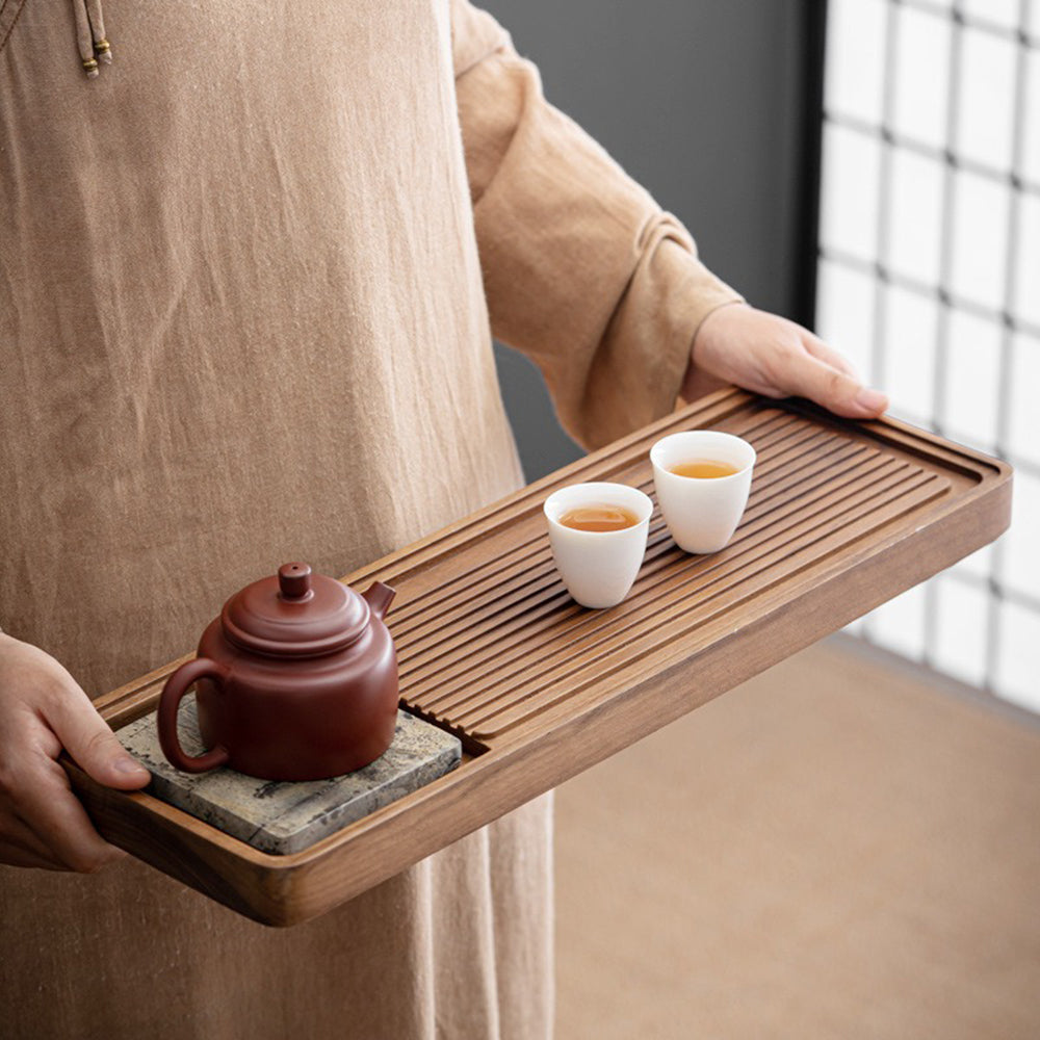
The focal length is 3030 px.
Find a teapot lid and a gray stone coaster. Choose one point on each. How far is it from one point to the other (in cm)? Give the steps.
Teapot lid: at (294, 614), depth ≈ 141.3 cm
Gray stone coaster: at (290, 800), depth ≈ 140.3 cm
Offset in the image plane ≈ 8.6 cm
Depth offset = 141.3 − 140.3 = 1.0 cm
Distance = √(offset in the image plane² + depth offset²) = √(8.6² + 1.0²) = 8.7 cm
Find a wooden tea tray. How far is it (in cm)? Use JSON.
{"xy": [599, 659], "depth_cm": 151.7}
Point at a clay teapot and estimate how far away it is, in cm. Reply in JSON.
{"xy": [289, 681], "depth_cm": 140.1}
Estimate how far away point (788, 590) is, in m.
1.56
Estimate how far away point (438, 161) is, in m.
1.69
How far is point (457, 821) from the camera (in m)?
1.42
